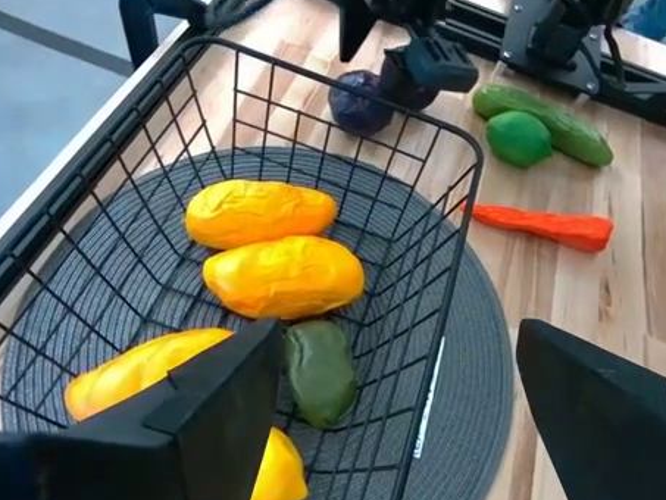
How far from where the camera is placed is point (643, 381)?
2.78 inches

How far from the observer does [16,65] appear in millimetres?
1545

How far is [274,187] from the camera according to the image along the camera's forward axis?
0.368 m

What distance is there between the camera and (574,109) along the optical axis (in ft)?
1.816

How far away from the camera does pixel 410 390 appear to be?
35.3cm

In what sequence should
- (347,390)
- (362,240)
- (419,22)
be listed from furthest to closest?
(362,240)
(419,22)
(347,390)

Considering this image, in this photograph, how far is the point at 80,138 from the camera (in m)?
0.427

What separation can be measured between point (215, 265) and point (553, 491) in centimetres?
29.1

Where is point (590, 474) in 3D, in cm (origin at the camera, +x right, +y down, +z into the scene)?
(4.3, 3.8, 7.6)

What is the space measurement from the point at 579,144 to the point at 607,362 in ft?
1.603

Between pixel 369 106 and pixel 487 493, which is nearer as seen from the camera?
pixel 487 493

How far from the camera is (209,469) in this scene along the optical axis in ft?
0.225

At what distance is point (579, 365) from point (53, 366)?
34.7 cm

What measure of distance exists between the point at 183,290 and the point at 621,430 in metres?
0.340

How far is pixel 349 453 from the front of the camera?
0.325m

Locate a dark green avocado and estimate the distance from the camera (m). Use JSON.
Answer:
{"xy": [319, 368], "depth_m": 0.309}

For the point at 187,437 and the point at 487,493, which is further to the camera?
the point at 487,493

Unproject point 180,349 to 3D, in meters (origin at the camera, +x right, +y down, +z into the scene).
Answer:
(-0.093, 0.061, 0.298)
